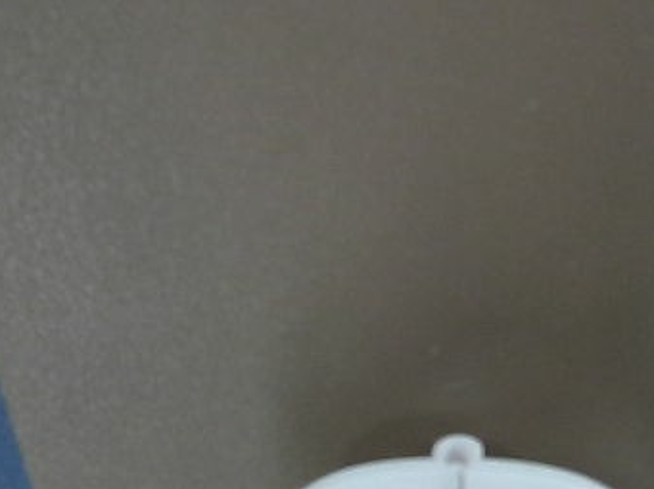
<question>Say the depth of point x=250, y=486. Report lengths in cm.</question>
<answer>About 13.1 centimetres</answer>
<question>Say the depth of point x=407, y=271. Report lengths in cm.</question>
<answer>About 11.2 centimetres</answer>
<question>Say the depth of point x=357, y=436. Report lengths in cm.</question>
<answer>About 12.4 centimetres</answer>
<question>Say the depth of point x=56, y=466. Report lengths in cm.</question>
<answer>About 13.7 centimetres</answer>
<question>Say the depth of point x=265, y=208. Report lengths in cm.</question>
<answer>About 11.2 centimetres</answer>
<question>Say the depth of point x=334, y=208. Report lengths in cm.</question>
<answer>About 11.0 centimetres</answer>
